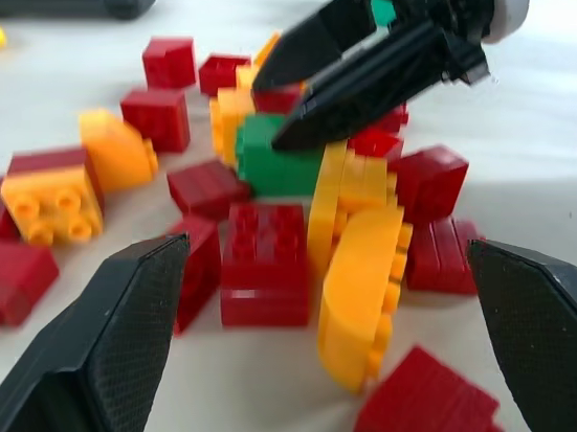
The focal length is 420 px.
Q: Between the surface at (341,395) and the surface at (427,171), how much farther out is the latter? (Unit: cm)
A: 4.6 cm.
Q: Which of these is closer to the viewer: the surface at (156,216) or the surface at (232,431)?
A: The surface at (232,431).
Q: What's the distance to the surface at (384,38) from the camera position? (Unit: cm)
A: 16.5 cm.
Q: Distance from camera: which is greater, the surface at (270,115) or the surface at (522,346)?
A: The surface at (270,115).
